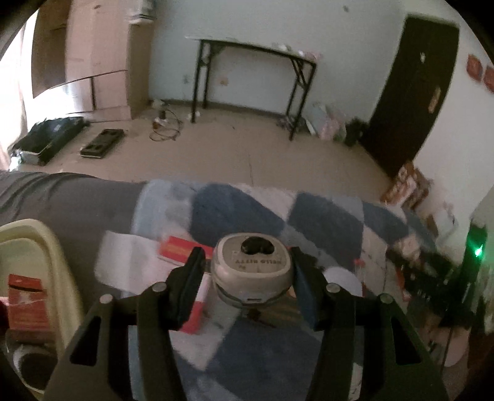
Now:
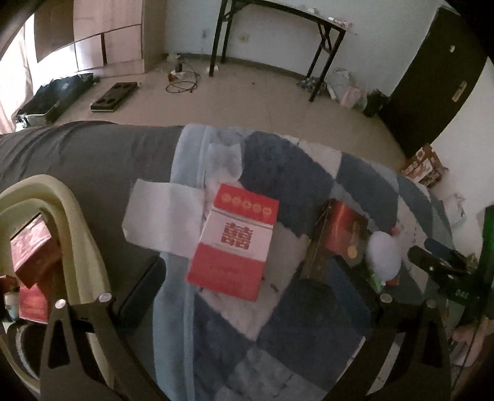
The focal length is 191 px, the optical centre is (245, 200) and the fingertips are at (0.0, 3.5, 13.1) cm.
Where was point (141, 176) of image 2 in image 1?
[109, 228]
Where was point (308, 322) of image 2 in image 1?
[257, 357]
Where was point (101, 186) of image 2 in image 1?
[79, 234]
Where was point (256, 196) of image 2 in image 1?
[200, 246]
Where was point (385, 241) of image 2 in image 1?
[341, 274]
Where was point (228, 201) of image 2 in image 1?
[175, 251]
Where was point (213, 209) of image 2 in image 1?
[163, 258]
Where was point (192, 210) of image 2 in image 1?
[148, 259]
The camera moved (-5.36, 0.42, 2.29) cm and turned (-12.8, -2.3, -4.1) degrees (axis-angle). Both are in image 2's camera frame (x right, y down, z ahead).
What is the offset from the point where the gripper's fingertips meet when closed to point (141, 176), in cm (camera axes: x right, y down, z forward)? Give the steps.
Same point in image 1: (109, 228)
Lens distortion: too large to triangulate
Estimated depth ≈ 18.9 cm
Right of the camera ≈ -11.5 cm
Down from the camera ≈ -2.7 cm
Offset = (right, down, depth) - fingertips = (-11.5, -2.7, 18.9) - (0.0, 3.5, 13.1) = (-11.5, -6.2, 5.8) cm
Between the fingers? no
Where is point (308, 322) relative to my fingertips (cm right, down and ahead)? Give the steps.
Same point in image 1: (257, 357)
Lens distortion: too large to triangulate
Estimated depth ≈ 14.9 cm
Right of the camera ≈ 6.1 cm
Down from the camera ≈ 11.8 cm
Offset = (right, down, depth) - fingertips = (6.1, 11.8, 14.9) - (0.0, 3.5, 13.1) = (6.1, 8.3, 1.8) cm
Between the fingers? no
